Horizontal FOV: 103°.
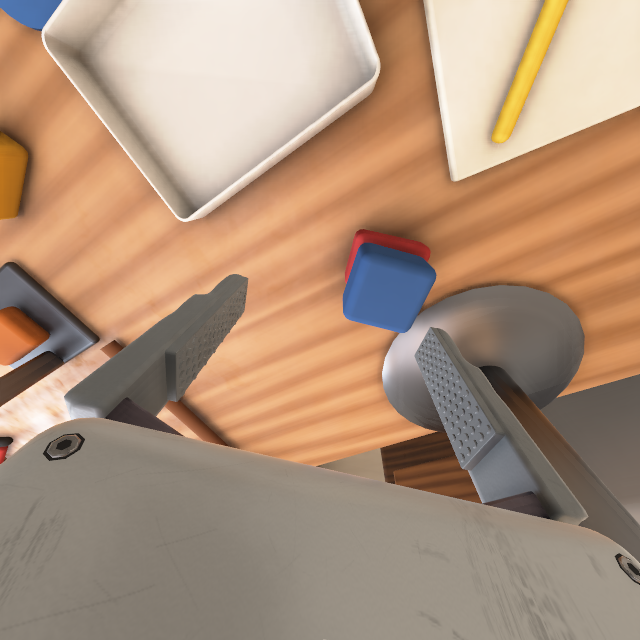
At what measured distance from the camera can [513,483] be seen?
0.076 meters

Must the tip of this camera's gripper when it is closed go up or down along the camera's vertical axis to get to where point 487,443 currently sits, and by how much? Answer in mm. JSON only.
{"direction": "down", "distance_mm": 42}

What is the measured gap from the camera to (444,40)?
0.200 m

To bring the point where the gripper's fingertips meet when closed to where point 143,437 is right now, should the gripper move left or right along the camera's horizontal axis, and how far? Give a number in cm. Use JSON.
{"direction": "left", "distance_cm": 3.9}

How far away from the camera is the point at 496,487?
0.082 meters

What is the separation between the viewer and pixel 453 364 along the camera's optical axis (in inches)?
4.50

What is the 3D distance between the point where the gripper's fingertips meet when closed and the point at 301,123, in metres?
0.208

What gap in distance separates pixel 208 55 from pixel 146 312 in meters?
0.297

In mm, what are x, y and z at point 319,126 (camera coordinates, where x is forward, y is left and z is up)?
(221, 0, 168)

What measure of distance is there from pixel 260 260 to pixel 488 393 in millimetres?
270

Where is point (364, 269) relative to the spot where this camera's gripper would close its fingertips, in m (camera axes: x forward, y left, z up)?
(0.073, -0.029, 0.043)

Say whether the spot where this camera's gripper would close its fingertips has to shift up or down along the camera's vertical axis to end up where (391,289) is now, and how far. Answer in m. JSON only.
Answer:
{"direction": "up", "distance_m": 0.027}

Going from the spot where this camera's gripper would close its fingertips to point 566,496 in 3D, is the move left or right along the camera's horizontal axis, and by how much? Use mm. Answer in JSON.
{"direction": "right", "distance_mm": 56}

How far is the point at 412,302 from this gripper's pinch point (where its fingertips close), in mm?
114

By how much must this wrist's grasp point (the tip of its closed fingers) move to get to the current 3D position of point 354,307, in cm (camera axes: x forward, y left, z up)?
(9.1, -2.3, 1.1)

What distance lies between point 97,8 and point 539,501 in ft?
1.314

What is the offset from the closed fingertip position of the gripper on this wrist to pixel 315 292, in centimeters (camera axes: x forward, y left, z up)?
(17.8, 1.5, 3.5)

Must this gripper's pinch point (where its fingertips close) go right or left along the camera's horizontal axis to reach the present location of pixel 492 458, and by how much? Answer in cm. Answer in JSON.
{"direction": "right", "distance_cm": 4.9}

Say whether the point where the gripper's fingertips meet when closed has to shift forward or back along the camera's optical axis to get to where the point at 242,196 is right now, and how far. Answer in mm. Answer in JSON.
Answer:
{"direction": "forward", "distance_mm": 130}

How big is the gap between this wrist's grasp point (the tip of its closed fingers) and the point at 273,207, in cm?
19.1
